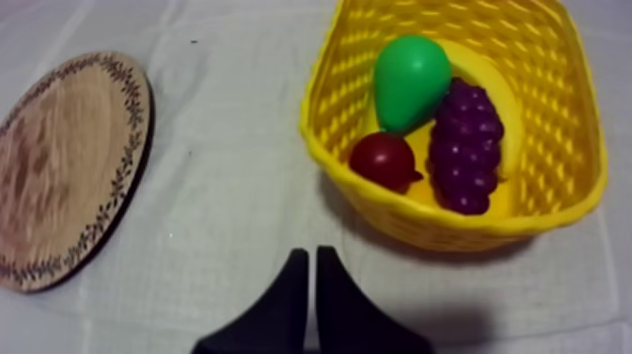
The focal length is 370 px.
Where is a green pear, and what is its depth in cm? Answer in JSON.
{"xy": [409, 80], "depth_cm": 26.2}
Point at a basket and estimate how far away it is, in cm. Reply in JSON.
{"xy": [442, 226], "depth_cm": 16.1}
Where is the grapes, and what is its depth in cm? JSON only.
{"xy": [466, 146], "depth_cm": 23.3}
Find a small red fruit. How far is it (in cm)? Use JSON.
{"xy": [383, 158], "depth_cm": 24.6}
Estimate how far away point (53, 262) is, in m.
0.265
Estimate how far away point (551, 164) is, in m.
0.225
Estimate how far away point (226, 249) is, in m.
0.270
